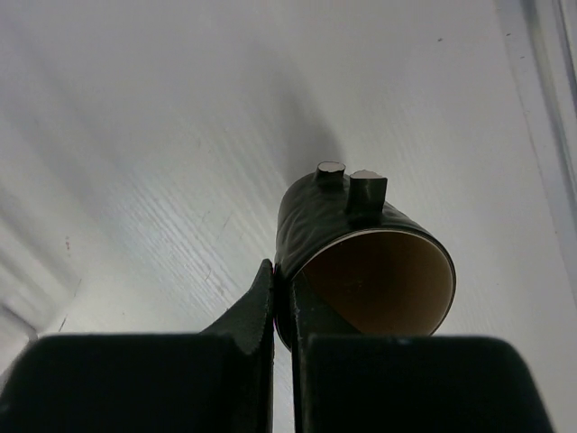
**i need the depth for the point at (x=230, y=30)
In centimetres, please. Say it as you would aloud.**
eighteen centimetres

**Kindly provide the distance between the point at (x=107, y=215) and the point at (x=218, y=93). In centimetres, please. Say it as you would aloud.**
ten centimetres

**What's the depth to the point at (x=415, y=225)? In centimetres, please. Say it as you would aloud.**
thirteen centimetres

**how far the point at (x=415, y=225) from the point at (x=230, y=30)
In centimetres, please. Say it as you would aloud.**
fourteen centimetres

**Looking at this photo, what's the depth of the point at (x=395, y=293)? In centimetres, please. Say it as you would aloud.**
sixteen centimetres

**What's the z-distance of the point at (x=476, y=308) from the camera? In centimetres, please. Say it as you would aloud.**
twenty-seven centimetres

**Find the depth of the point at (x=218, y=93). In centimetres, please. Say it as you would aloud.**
nineteen centimetres

